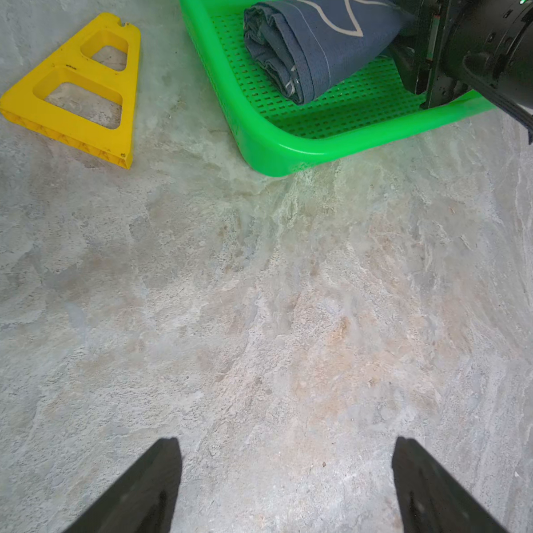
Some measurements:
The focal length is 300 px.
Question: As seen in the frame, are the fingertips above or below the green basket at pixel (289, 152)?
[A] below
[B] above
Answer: A

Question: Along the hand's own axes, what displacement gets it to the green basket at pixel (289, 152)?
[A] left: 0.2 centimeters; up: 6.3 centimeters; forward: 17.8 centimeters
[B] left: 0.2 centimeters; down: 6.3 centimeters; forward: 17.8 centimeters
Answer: A

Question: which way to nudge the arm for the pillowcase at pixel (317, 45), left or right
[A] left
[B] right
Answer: B

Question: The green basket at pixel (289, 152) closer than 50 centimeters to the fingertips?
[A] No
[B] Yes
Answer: B

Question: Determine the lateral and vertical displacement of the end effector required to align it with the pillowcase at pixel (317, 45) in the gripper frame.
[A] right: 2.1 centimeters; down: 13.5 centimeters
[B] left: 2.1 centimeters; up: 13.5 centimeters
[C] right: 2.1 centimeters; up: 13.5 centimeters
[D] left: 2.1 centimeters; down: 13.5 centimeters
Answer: C

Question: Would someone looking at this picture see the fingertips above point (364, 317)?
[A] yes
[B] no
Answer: B

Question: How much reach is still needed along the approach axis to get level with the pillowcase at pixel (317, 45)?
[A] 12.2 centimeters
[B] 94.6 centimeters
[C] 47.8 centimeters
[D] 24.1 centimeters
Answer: D

